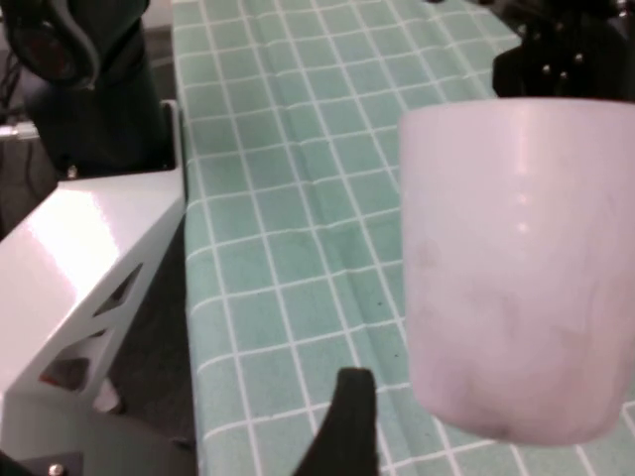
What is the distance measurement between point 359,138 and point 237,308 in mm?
201

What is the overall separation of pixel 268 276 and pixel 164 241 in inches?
4.55

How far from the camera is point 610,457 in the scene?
14.96 inches

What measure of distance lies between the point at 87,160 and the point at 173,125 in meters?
0.083

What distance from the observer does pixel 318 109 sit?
1.834 feet

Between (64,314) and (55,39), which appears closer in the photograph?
(55,39)

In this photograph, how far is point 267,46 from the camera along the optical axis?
614mm

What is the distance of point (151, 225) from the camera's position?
491 millimetres

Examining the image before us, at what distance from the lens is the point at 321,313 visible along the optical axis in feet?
1.421

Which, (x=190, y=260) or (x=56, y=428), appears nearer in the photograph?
(x=190, y=260)

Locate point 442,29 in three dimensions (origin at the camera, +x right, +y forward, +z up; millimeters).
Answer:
(136, 623, 225)

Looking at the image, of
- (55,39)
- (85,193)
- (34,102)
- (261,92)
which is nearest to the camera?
(55,39)

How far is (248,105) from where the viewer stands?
0.561m

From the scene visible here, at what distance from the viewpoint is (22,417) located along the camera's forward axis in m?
0.505

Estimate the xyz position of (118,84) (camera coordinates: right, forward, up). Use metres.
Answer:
(-0.138, 0.436, 0.117)

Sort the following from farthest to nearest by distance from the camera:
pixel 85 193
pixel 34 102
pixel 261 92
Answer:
pixel 261 92 → pixel 85 193 → pixel 34 102

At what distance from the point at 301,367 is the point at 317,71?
0.313 metres

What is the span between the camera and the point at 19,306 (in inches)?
19.38

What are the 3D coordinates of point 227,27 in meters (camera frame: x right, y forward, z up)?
(-0.086, 0.632, 0.230)

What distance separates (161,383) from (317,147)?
84.7 cm

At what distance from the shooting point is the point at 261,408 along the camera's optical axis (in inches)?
15.46

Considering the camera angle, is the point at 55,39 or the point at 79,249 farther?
the point at 79,249

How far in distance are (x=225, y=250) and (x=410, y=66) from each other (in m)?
0.277
